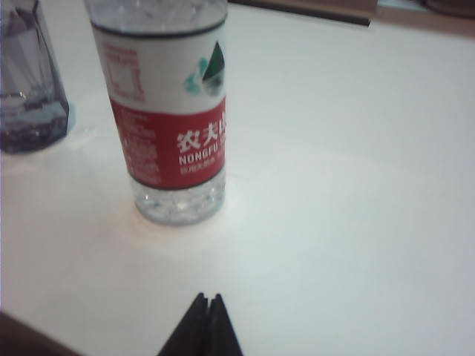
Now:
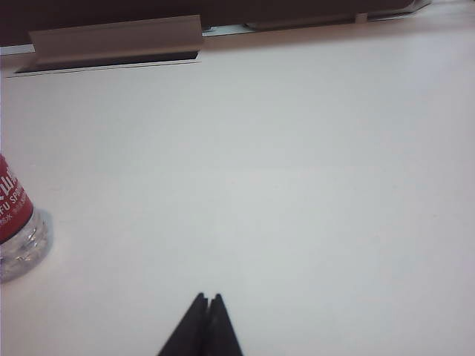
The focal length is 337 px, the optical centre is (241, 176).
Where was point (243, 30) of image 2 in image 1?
[419, 8]
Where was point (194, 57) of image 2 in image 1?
[367, 24]
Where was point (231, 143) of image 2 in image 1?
[430, 146]
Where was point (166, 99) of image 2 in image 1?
[338, 65]
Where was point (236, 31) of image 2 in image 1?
[412, 7]
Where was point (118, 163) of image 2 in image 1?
[289, 128]
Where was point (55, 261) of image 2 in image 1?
[227, 226]
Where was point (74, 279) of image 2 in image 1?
[252, 258]
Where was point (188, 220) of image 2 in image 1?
[387, 232]
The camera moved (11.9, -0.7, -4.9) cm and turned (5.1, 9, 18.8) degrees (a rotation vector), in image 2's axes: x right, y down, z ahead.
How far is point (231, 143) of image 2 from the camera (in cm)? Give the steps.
Match in image 1: (430, 146)
Lens distortion: small
Without the rotation = (430, 146) rotated by (-5.1, -9, -18.8) degrees = (352, 130)
Parallax in x = 352 - 231 = 121 px
Pixels from centre = 352 - 241 = 111 px
Depth = (focal length * move right - pixels from centre * move ahead) / parallax = (337 * 11.9 - 111 * (-4.9)) / 121 = (4010.3 - (-543.9)) / 121 = 4554.2 / 121 = 37.6 cm
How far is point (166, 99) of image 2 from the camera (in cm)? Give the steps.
Match in image 1: (338, 65)
Lens distortion: small
Without the rotation = (338, 65) rotated by (-5.1, -9, -18.8) degrees = (248, 84)
Parallax in x = 248 - 166 = 82 px
Pixels from centre = 248 - 241 = 7 px
Depth = (focal length * move right - pixels from centre * move ahead) / parallax = (337 * 11.9 - 7 * (-4.9)) / 82 = (4010.3 - (-34.3)) / 82 = 4044.6 / 82 = 49.3 cm
